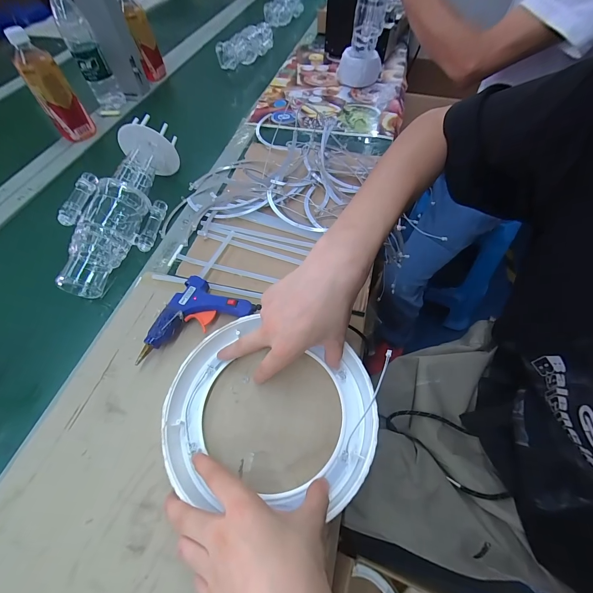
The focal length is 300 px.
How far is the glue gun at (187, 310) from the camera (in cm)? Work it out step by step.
Edges: (135, 362), (260, 306)
Actual span ≈ 18.1 cm
Apparent span = sqrt((260 - 135)^2 + (362 - 306)^2) = 137 px
Depth = focal length * actual span / apparent span = 300 * 18.1 / 137 = 39.6 cm
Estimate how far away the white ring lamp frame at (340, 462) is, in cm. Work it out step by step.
Edges: (161, 417), (378, 417)
Actual span ≈ 23.0 cm
Apparent span = 378 - 161 = 217 px
Depth = focal length * actual span / apparent span = 300 * 23.0 / 217 = 31.8 cm
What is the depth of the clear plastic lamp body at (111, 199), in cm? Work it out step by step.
Edges: (166, 122), (63, 291)
Actual span ≈ 31.2 cm
Apparent span = sqrt((166 - 63)^2 + (291 - 122)^2) = 198 px
Depth = focal length * actual span / apparent span = 300 * 31.2 / 198 = 47.3 cm
